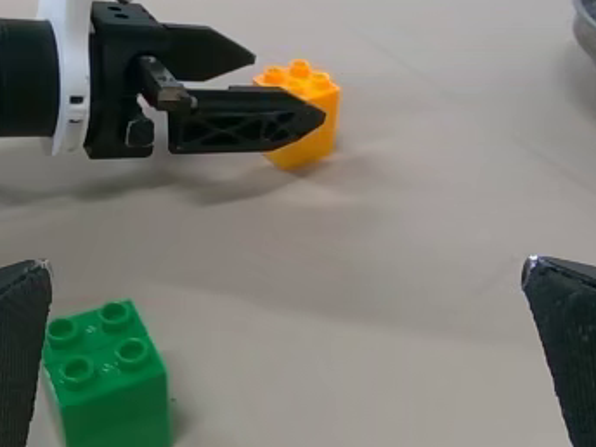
Locate a yellow-orange cube with one point.
Answer:
x=319, y=139
Give the pixel coordinates of the green cube.
Answer:
x=104, y=383
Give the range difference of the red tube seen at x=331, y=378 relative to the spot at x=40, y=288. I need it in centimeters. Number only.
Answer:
no red tube visible
